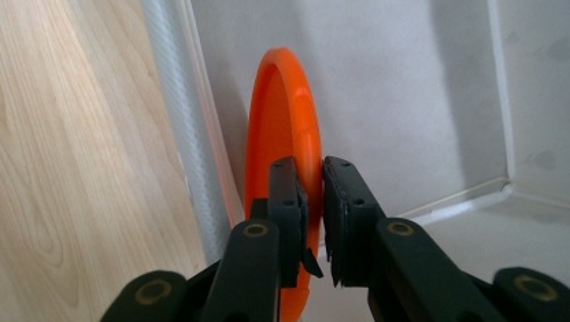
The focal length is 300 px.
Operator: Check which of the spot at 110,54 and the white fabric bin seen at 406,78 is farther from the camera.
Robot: the white fabric bin seen at 406,78
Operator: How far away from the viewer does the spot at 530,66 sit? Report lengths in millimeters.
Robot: approx. 257 mm
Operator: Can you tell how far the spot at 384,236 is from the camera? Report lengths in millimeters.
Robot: approx. 67 mm
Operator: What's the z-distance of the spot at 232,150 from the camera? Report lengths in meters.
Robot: approx. 0.255 m
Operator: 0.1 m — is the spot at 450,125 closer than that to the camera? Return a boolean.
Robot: false
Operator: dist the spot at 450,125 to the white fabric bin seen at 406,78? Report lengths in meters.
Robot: approx. 0.063 m
